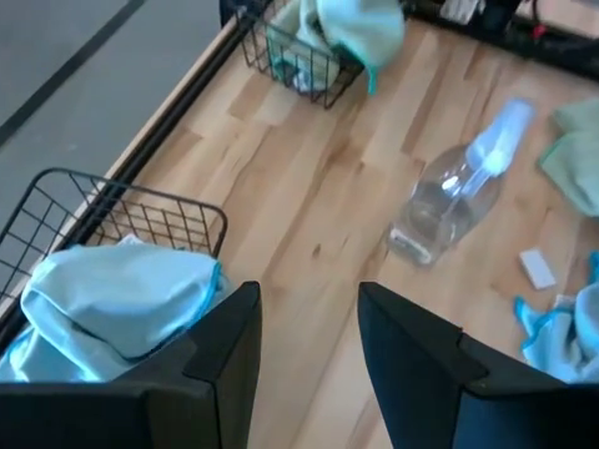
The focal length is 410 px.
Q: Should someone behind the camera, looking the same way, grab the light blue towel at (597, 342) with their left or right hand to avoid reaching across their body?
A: right
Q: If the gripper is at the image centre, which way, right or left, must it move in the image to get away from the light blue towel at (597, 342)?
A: left
